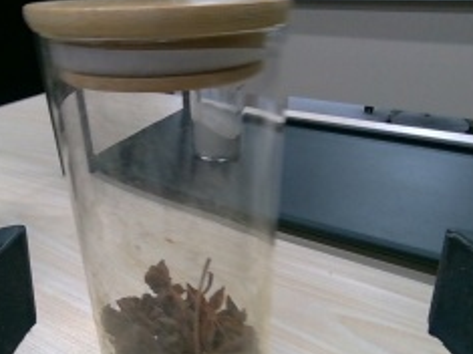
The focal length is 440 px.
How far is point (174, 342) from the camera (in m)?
0.134
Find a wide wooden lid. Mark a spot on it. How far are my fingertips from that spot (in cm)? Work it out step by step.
Where the fingertips would meet: pixel (223, 247), depth ≈ 11.2 cm
Wide wooden lid: pixel (137, 17), depth ≈ 8.7 cm
Ahead = object depth − fingertip depth = 8.7 − 11.2 = -2.5 cm
Right of the fingertips ≈ -1.9 cm
Down from the fingertips ≈ -4.8 cm
Total distance = √(ahead² + right² + down²) = √((-2.5)² + (-1.9)² + (-4.8)²) = 5.7 cm
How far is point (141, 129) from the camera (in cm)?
10.3
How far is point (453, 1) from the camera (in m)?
1.317
